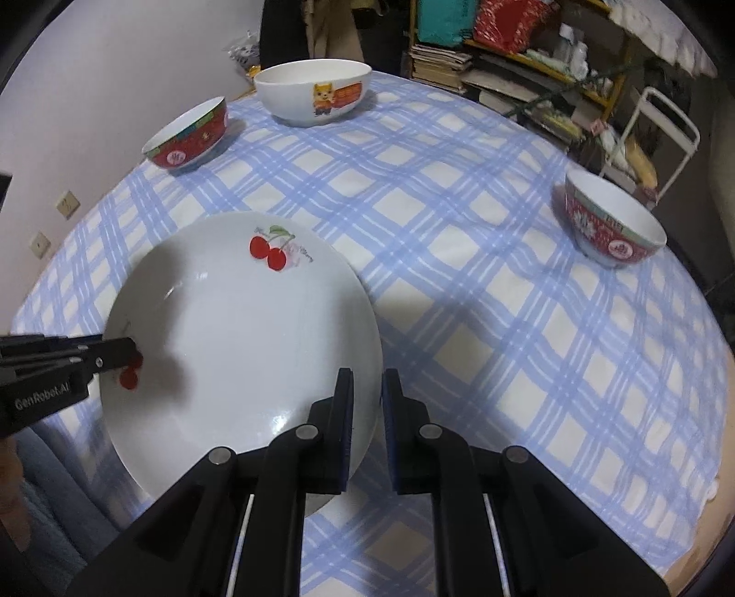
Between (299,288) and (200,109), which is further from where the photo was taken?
(200,109)

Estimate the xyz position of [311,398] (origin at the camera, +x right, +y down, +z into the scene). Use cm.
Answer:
(-2.9, 5.0, 14.3)

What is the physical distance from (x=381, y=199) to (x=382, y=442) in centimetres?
16.9

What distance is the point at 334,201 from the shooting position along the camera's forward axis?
209mm

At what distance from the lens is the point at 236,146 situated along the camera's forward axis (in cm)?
25.3

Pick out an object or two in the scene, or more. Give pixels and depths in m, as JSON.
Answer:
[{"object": "red bowl", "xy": [188, 137], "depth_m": 0.200}, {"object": "white cartoon bowl", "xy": [312, 92], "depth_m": 0.213}]

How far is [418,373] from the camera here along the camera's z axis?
15.8 cm

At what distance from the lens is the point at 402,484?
2.55 inches

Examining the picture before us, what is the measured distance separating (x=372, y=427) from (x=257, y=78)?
35.8 cm

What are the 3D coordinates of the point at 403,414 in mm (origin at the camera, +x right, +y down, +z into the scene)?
(12, 37, 89)

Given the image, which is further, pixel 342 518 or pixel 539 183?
pixel 539 183

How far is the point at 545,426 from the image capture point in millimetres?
140

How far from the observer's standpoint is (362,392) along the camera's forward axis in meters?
0.121

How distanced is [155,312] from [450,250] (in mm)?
212

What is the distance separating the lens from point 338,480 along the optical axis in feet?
0.211

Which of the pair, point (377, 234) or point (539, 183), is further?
point (539, 183)

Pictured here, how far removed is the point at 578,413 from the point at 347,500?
0.516 feet

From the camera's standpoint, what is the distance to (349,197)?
210mm
